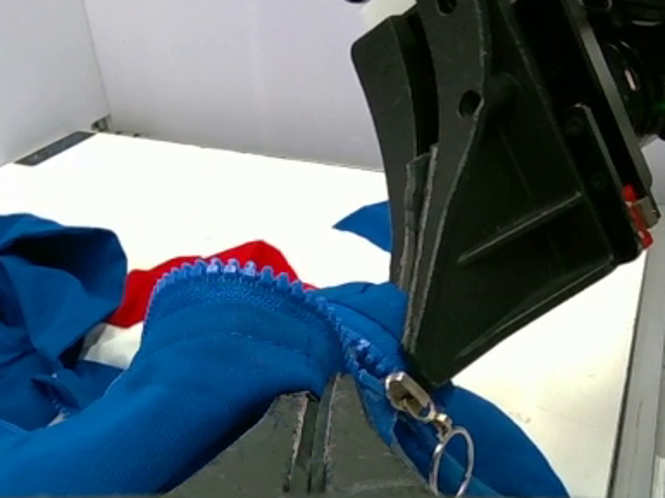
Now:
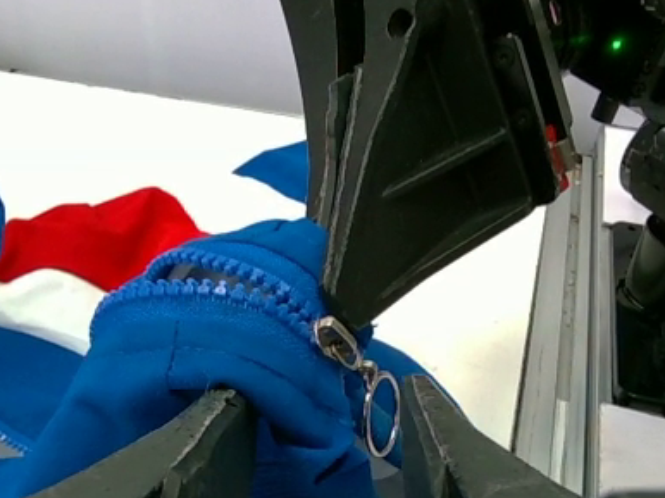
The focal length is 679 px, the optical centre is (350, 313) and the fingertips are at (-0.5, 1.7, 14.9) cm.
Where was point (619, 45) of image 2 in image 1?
out of view
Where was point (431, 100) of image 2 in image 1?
[506, 170]
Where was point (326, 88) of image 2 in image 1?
[405, 167]
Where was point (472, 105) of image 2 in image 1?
[547, 172]
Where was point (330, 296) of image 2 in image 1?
[409, 355]
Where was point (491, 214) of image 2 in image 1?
[572, 274]
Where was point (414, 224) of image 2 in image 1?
[492, 287]
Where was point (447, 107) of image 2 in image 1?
[522, 175]
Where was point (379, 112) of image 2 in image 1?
[453, 185]
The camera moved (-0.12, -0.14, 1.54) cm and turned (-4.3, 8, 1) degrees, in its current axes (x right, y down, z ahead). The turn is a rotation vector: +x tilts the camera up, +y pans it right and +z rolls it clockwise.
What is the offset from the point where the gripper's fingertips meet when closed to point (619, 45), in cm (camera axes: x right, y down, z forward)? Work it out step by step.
Same point in image 1: out of view, so can't triangulate
Depth by eye ≈ 27.3 cm
Right of the camera ≈ 10.9 cm
Down from the camera ≈ -10.9 cm
Offset = (right, down, depth) - fingertips = (10.9, -10.9, 27.3) - (-0.5, 1.7, 14.9) = (11.4, -12.6, 12.4) cm
If I closed now, would that point be between the fingertips? no
